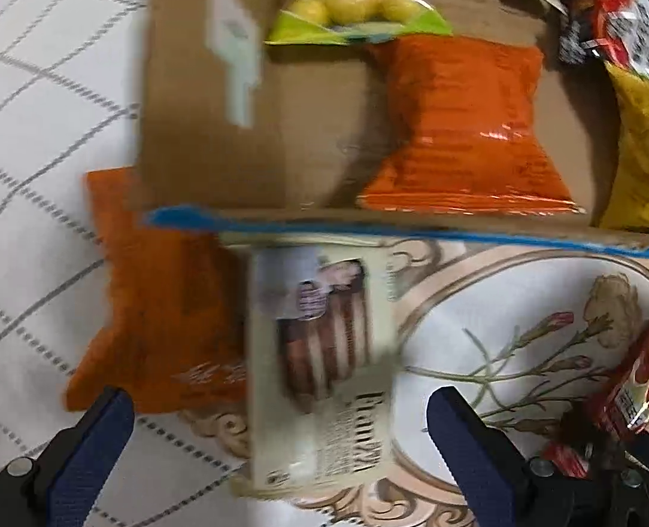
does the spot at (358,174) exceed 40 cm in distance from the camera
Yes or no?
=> no
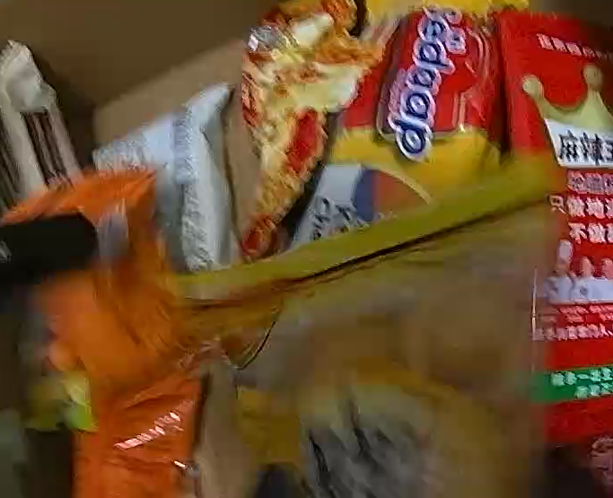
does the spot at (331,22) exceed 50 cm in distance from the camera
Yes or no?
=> no
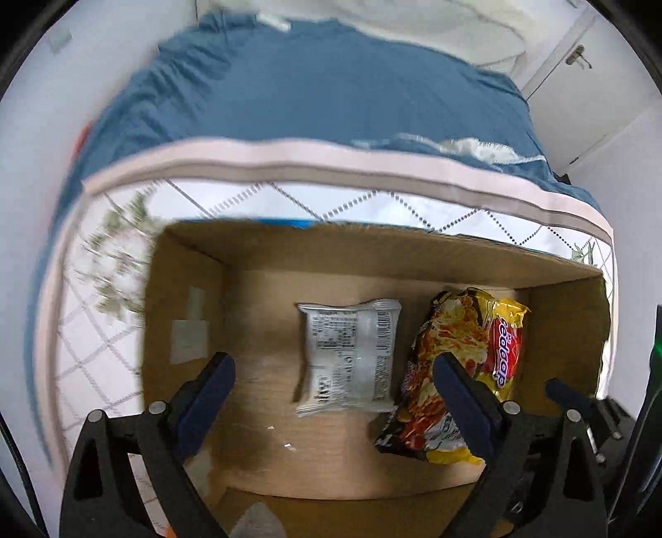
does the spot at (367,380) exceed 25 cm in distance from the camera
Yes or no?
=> no
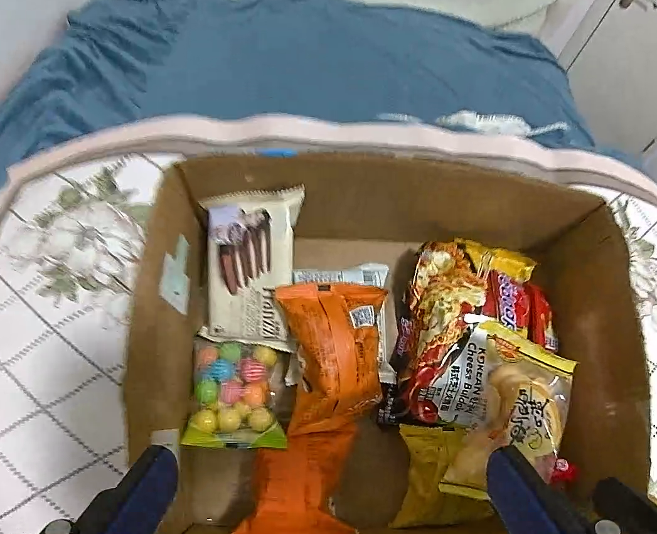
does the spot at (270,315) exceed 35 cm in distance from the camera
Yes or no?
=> no
